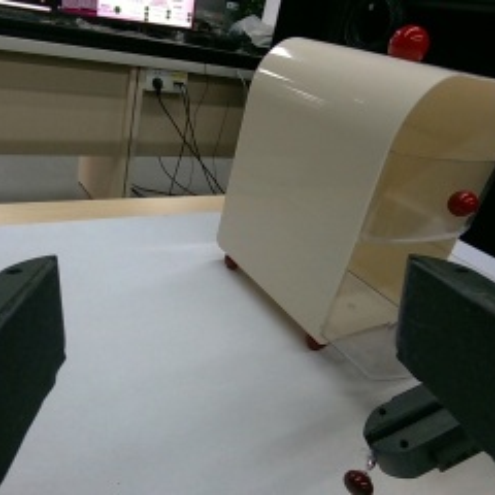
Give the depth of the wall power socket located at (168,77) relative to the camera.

around 1.753 m

